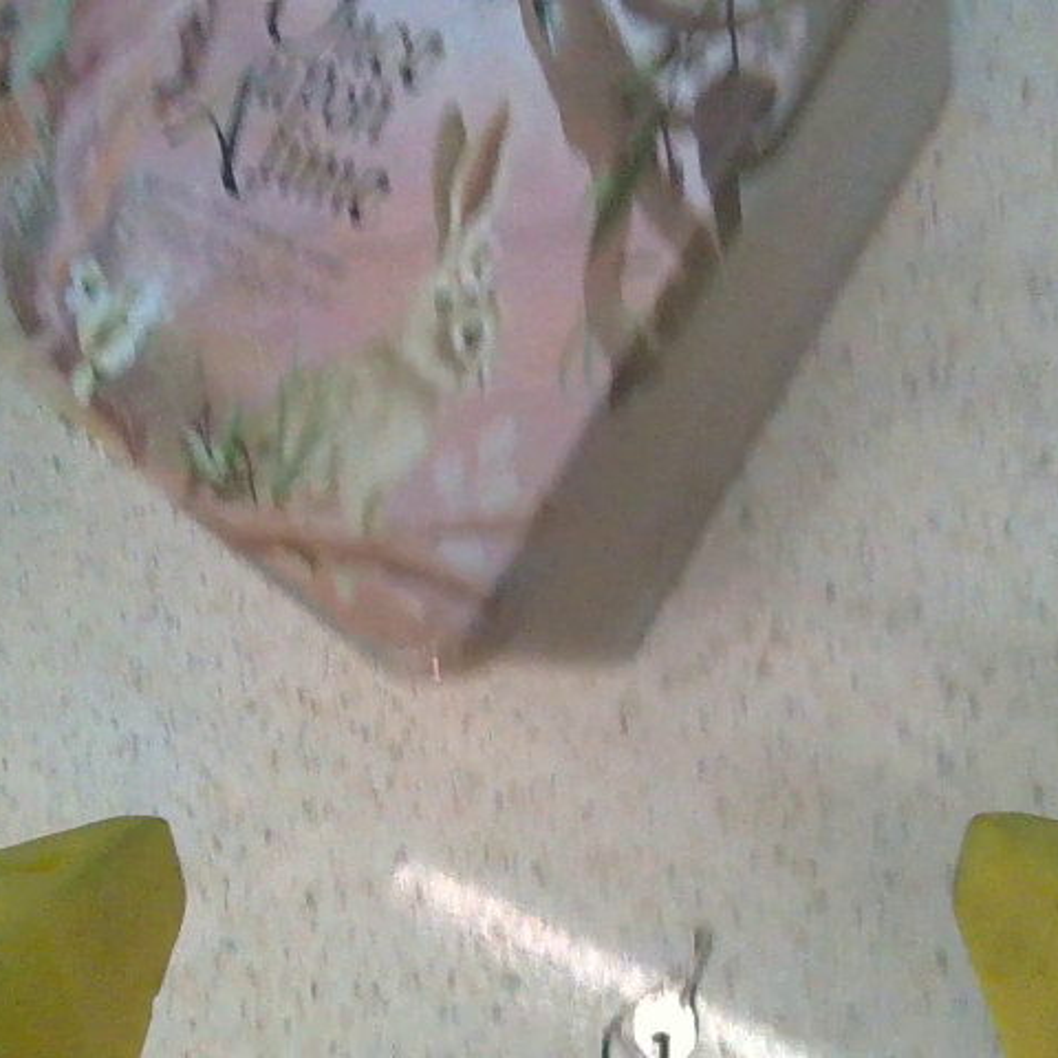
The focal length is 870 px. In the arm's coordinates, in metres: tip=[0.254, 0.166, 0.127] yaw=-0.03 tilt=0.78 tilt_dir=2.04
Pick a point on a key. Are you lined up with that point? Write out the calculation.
Key: at (664, 1021)
Spot straight below the gripper: (783, 781)
Offset right in the picture: about -0.031 m
Offset up in the picture: about -0.056 m
Picture right, in the arm's axes = (cos(yaw), sin(yaw)) = (cos(-0.03), sin(-0.03)) = (1.000, -0.030)
Picture up, in the arm's axes = (-sin(yaw), cos(yaw)) = (0.030, 1.000)
Move = offset right * picture right + offset up * picture up = -0.031 * (1.000, -0.030) + (-0.056) * (0.030, 1.000) = (-0.033, -0.055) m
New position = tip + move = (0.254, 0.166) + (-0.033, -0.055) = (0.221, 0.111) m
Distance to move = sqrt((-0.033)^2 + (-0.055)^2) = 0.064 m
Lined up (within 0.02 m)? 0.064 >= 0.02, so no
